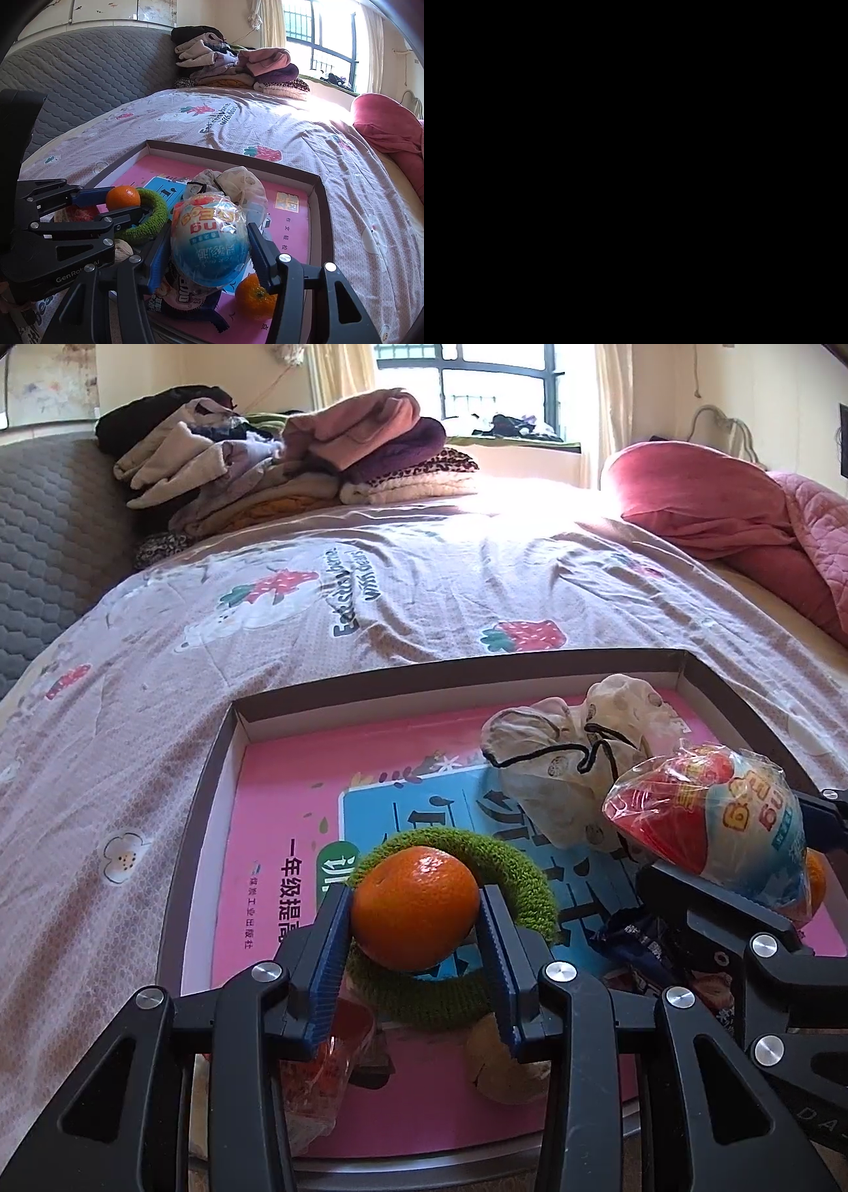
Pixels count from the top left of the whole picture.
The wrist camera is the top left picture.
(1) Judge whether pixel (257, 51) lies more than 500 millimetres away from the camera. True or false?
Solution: True.
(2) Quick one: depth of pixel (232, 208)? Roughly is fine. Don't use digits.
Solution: One hundred one millimetres.
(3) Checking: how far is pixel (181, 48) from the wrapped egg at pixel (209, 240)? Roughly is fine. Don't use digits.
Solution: One thousand four hundred thirteen millimetres.
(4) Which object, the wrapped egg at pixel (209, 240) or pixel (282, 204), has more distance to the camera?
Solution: Pixel (282, 204).
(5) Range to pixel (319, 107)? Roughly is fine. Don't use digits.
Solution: Six hundred sixty-five millimetres.
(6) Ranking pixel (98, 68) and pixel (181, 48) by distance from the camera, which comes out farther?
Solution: Pixel (181, 48).
